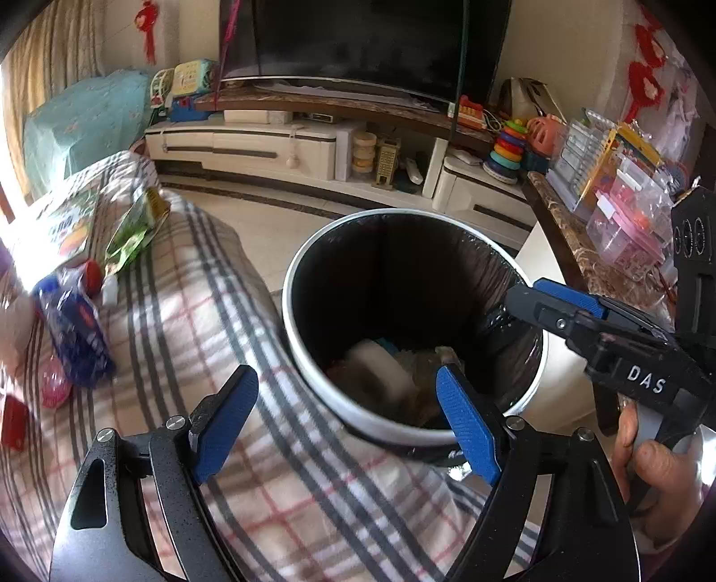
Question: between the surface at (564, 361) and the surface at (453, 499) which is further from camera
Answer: surface at (564, 361)

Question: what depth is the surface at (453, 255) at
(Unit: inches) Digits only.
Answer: 10.1

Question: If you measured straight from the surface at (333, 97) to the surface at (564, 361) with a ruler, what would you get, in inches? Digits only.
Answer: 43.1

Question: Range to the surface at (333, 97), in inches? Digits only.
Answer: 33.5

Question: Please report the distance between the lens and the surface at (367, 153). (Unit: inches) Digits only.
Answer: 37.8

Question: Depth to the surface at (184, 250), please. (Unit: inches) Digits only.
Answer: 8.6

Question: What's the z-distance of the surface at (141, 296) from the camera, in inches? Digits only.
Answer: 7.3

